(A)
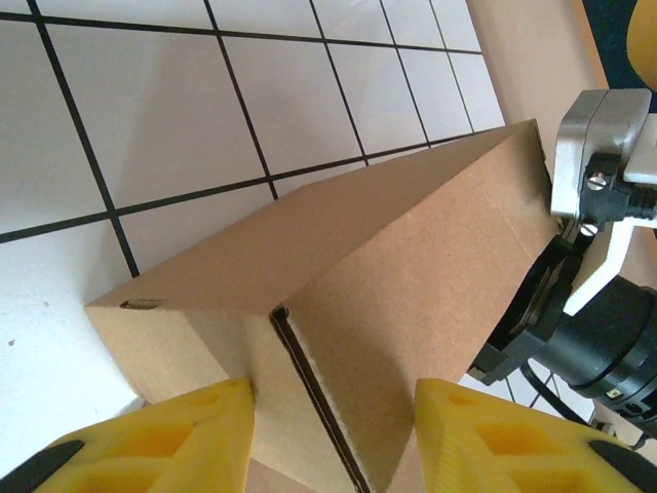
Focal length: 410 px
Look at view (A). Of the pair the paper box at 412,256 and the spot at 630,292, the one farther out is the spot at 630,292.
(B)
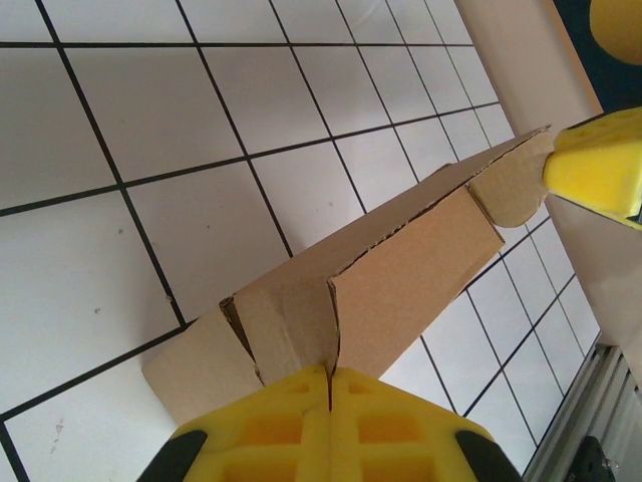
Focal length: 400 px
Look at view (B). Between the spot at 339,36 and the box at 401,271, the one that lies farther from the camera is the spot at 339,36.
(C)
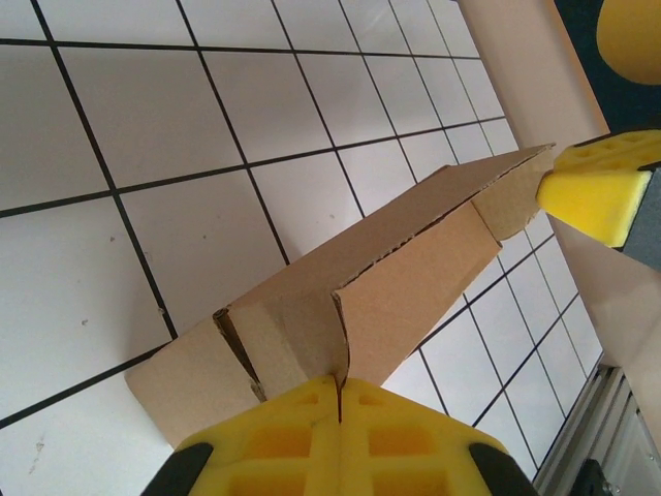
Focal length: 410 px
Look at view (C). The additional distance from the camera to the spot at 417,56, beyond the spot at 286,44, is six inches.
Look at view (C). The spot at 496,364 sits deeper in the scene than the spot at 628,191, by eleven inches.
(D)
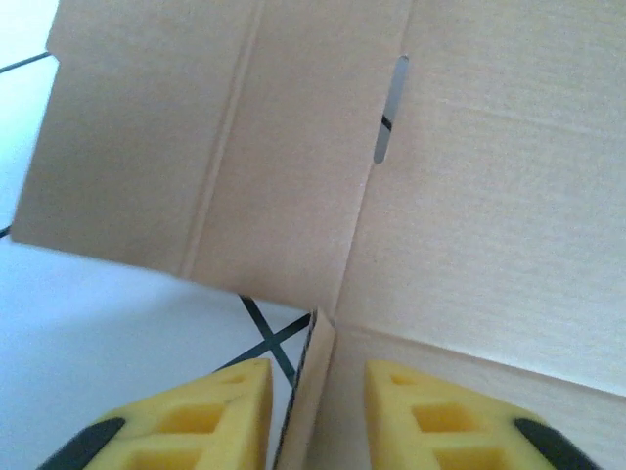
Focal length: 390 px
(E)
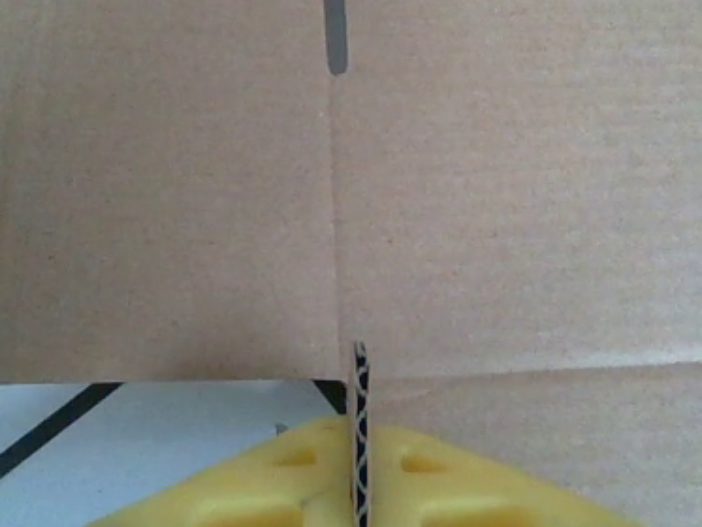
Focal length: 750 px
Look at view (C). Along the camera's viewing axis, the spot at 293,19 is sixteen inches out.
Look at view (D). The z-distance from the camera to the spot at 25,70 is eight inches.
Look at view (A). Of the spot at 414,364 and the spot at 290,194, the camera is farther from the spot at 290,194.
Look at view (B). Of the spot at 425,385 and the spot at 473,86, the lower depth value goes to the spot at 425,385.
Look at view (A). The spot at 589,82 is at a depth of nineteen inches.
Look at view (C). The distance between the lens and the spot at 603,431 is twenty-two inches.
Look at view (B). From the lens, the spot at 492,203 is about eight inches away.
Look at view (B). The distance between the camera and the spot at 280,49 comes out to fifteen inches.
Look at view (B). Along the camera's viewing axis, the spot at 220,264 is eleven inches out.
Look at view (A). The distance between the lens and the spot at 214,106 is ten inches.
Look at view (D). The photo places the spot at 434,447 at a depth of two inches.
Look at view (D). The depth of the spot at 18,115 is eight inches.
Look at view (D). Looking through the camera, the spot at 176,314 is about six inches away.
